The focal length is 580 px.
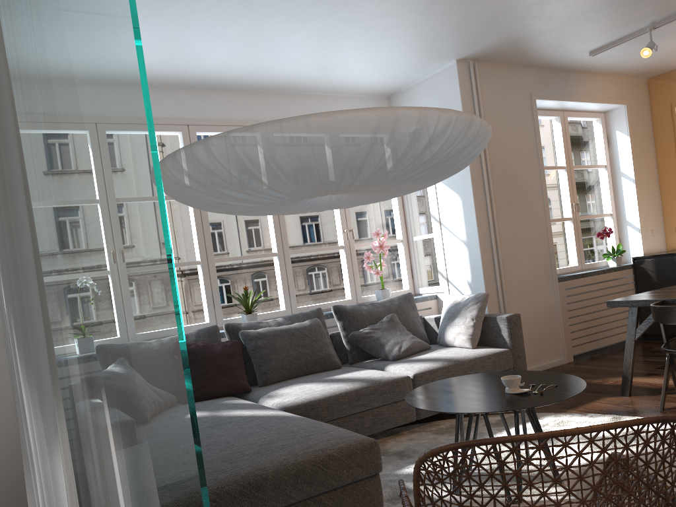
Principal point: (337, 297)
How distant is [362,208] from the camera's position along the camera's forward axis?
54.3 metres

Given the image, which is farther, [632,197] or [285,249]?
[632,197]

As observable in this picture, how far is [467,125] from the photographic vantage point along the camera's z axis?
2.13 metres

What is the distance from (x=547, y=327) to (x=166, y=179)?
13.6ft

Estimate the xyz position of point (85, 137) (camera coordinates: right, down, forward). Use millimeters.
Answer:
(-479, -303, 1107)

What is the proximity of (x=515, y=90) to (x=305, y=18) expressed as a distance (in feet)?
7.86

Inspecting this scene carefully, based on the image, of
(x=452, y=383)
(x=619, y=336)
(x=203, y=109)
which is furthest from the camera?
(x=619, y=336)

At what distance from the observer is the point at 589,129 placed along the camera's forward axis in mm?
49651

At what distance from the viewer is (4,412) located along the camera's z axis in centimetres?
313

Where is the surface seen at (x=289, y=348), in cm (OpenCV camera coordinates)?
(-34, 37, 415)

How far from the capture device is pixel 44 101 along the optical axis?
1.51 m

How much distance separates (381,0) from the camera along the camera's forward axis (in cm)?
366

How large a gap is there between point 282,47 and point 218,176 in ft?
8.18

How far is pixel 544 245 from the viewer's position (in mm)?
5432

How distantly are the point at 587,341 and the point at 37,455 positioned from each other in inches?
205

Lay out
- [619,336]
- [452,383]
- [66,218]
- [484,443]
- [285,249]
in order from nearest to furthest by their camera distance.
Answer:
[484,443] → [66,218] → [452,383] → [285,249] → [619,336]

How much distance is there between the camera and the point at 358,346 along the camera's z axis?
4571 millimetres

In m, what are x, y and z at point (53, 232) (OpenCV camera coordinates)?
(-0.84, -0.19, 1.73)

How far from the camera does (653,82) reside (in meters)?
6.37

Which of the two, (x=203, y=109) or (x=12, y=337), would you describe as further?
(x=203, y=109)

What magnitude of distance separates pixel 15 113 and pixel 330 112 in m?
0.95

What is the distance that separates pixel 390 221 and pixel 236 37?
50.9 m

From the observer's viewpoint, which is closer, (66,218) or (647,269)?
(66,218)
